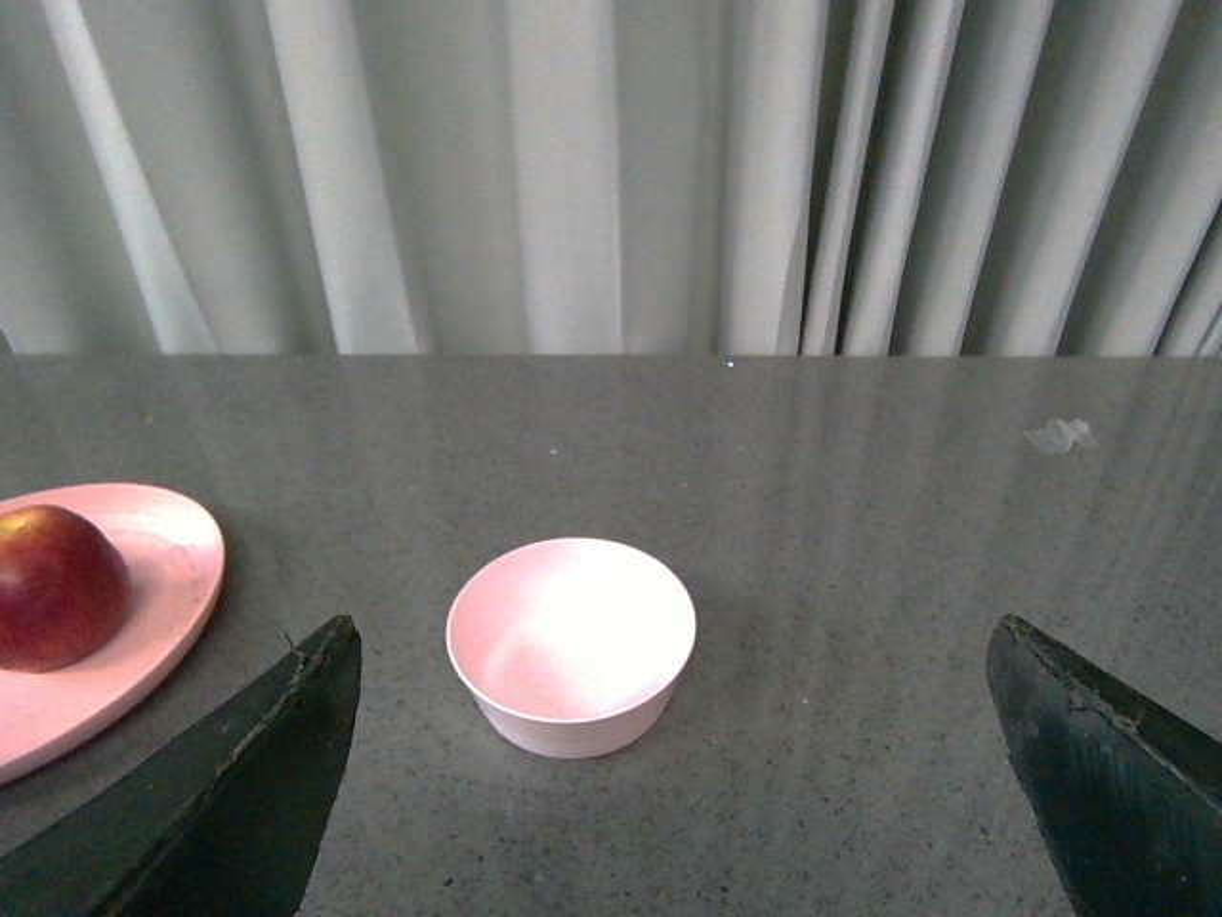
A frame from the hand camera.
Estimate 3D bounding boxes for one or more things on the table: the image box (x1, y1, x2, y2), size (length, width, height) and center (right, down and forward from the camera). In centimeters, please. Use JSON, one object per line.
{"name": "pink bowl", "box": [447, 539, 697, 758], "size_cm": [11.8, 11.8, 3.8], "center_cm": [-1.9, 9.7, 38.8]}

